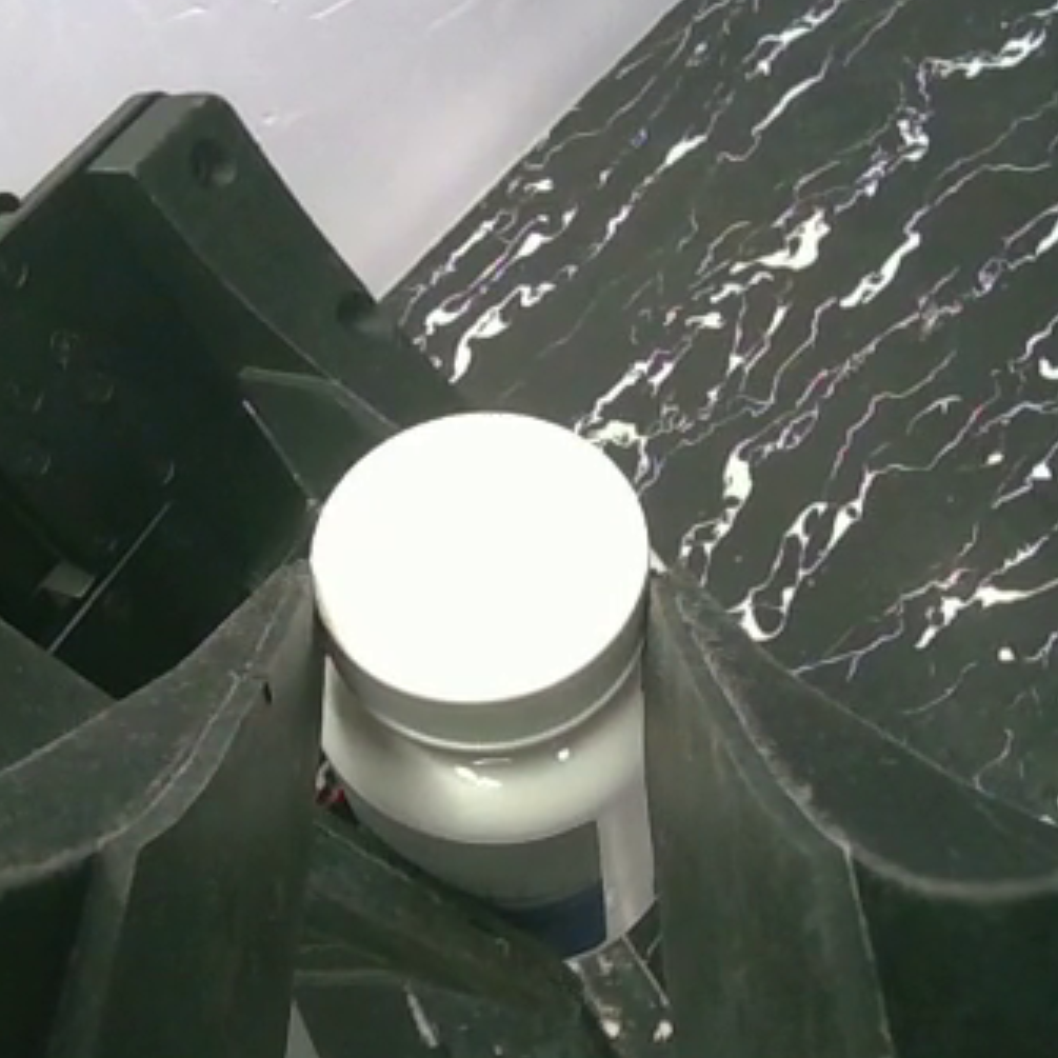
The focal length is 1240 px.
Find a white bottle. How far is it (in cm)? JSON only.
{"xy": [484, 541], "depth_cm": 14.1}
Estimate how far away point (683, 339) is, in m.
0.676
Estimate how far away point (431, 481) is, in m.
0.147
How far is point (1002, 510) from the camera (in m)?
0.526
